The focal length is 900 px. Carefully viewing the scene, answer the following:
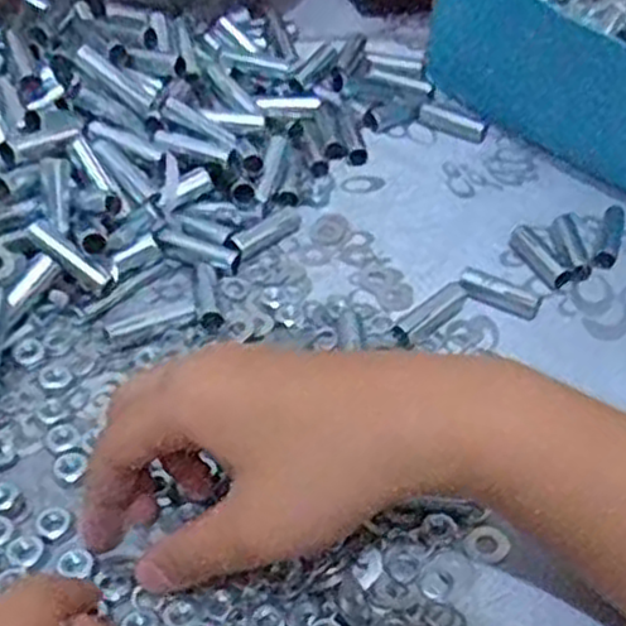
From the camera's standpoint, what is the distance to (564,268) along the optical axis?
16.68 inches

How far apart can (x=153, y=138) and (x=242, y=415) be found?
234 mm

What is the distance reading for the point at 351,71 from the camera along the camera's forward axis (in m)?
0.547

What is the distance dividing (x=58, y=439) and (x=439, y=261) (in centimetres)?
19.7

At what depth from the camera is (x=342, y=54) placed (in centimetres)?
55.1

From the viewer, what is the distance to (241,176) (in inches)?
18.31

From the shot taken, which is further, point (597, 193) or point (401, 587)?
point (597, 193)

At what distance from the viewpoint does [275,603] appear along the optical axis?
0.968 feet

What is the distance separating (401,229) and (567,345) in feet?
0.355

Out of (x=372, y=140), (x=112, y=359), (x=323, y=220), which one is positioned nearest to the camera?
(x=112, y=359)

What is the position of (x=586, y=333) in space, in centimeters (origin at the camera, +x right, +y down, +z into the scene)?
(12.5, 0.9, 40.2)

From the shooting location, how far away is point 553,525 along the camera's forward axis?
0.863 ft

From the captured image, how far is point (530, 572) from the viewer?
30.5 centimetres

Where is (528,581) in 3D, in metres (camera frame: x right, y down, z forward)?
(0.077, 0.095, 0.304)

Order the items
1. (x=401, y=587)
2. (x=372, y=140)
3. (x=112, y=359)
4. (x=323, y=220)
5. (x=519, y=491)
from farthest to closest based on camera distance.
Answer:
(x=372, y=140), (x=323, y=220), (x=112, y=359), (x=401, y=587), (x=519, y=491)

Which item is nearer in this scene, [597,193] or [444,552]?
[444,552]

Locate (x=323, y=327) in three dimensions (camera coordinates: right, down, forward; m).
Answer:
(0.005, 0.007, 0.402)

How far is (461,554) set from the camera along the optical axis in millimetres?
311

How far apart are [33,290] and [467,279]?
0.190m

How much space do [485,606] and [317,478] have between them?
0.284 feet

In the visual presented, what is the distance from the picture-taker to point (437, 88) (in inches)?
21.50

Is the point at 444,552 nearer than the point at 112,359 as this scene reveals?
Yes
